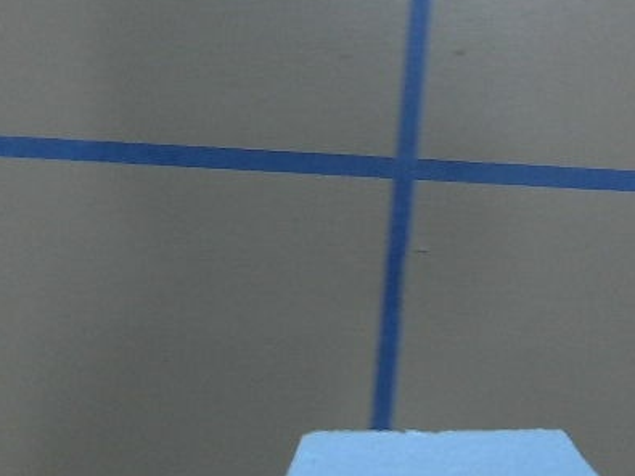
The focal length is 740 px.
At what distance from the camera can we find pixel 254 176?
348 mm

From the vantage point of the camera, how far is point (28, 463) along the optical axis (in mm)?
349

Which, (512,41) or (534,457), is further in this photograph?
(512,41)

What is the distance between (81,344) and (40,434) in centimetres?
4.4

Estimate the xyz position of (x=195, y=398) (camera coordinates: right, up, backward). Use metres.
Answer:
(-0.055, -0.073, -0.346)

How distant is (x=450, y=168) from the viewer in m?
0.343

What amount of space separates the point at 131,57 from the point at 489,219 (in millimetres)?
184

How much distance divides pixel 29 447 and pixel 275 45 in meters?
0.215

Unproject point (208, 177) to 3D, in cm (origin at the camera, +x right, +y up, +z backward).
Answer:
(-5.0, 2.8, -35.0)

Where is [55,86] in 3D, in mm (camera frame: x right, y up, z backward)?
(-122, 71, -356)

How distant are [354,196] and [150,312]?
108 mm

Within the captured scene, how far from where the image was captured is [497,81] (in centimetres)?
34.3

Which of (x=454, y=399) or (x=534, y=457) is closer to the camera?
(x=534, y=457)

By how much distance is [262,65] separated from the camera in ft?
1.149

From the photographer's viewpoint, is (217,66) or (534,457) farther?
(217,66)

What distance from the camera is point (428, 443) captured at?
142 mm

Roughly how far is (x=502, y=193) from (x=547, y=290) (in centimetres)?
4.9

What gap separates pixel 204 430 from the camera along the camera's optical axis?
0.345 metres

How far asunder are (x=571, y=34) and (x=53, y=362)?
0.285 m

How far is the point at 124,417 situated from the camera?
1.139 feet

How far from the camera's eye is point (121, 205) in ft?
1.154
